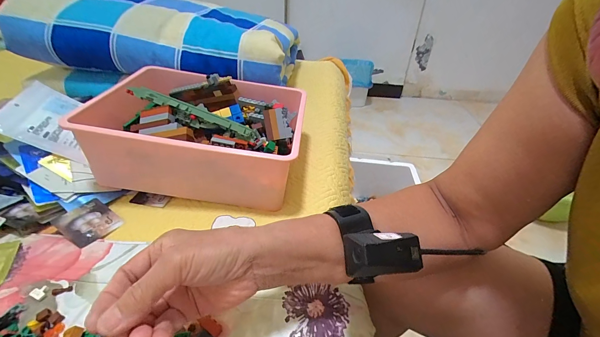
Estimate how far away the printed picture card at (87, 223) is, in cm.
38.7
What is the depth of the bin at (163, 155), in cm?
47.3
